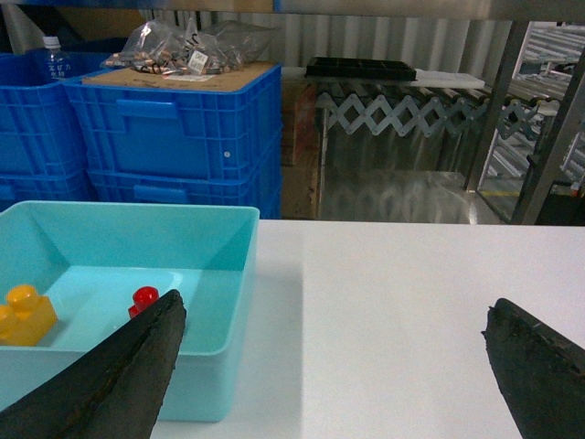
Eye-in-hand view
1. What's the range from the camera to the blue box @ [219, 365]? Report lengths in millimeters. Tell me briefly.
The blue box @ [219, 365] sits about 291 mm away.
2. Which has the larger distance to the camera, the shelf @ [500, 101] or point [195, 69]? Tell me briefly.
The shelf @ [500, 101] is the more distant one.
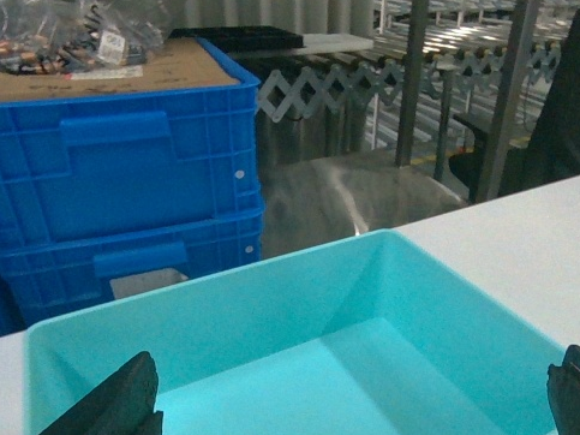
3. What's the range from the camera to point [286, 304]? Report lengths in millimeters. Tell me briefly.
Point [286, 304] sits about 438 mm away.
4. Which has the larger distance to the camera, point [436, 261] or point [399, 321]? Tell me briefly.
Point [399, 321] is the more distant one.
